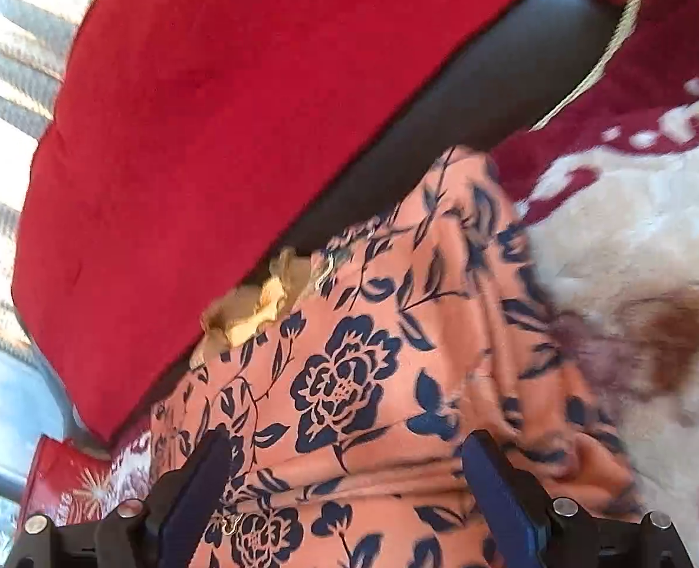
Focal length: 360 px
So how far away from us is the surface at (580, 204) in this picture?
(A) 18cm
(B) 37cm

(A)

Of the two, the bright red cushion at (243, 114) and the surface at (126, 305), which one is farther back?
(A) the bright red cushion at (243, 114)
(B) the surface at (126, 305)

(B)

Not the pixel distance, the real one: how far is the surface at (106, 443) from the bright red cushion at (243, 114)?
(A) 83cm
(B) 300cm
(C) 158cm
(D) 571cm

(A)

I need the actual distance from the surface at (580, 204) to the surface at (60, 291), not the on-screen one.
(A) 38cm
(B) 79cm

(B)

Work out how far the surface at (556, 525) is from the surface at (186, 227).
(A) 43cm
(B) 72cm

(A)

What's the depth to the surface at (186, 227)?
(A) 19cm
(B) 39cm

(B)

